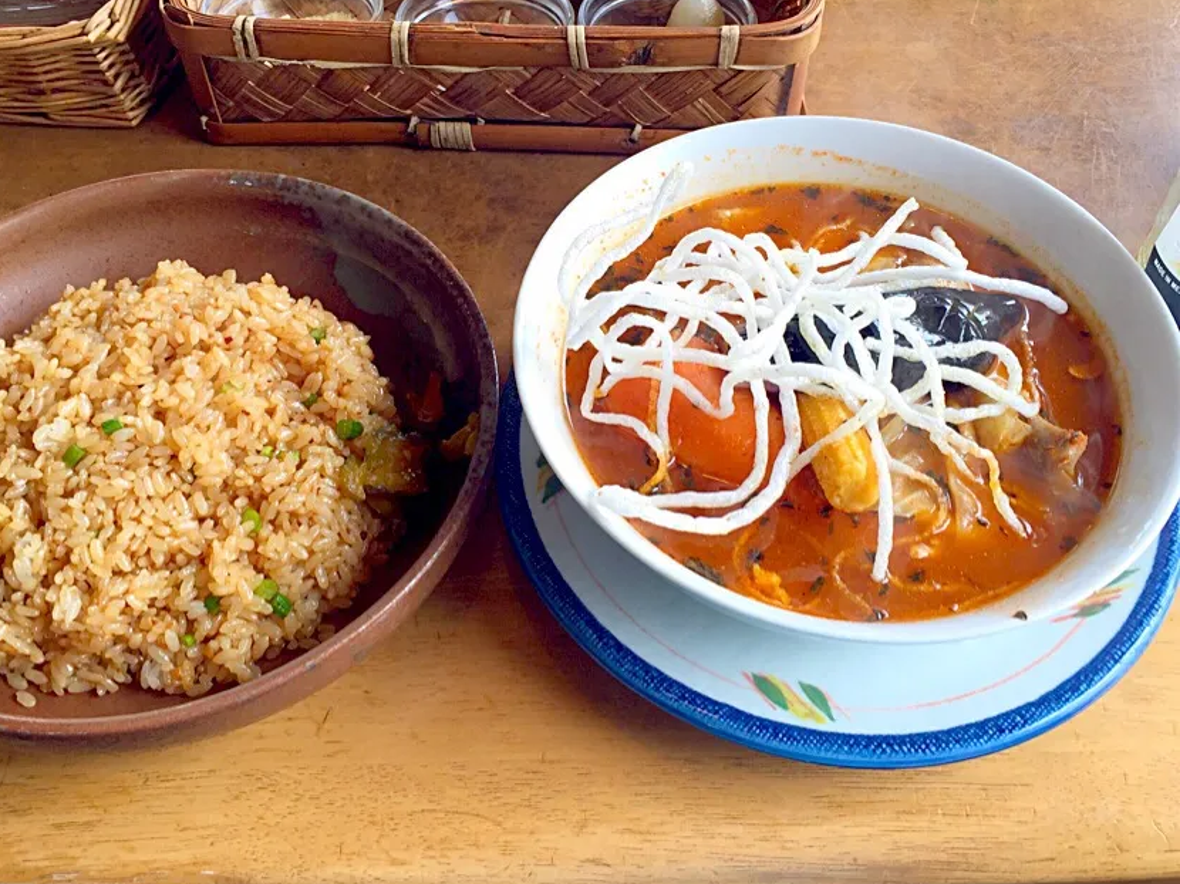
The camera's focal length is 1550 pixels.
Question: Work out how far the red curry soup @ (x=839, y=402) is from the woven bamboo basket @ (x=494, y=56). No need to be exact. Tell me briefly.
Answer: I get 220 mm.

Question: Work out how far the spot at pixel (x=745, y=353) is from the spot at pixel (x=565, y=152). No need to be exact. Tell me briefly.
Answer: I get 215 mm.

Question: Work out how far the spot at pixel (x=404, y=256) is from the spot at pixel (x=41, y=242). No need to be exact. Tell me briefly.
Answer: I get 140 mm.

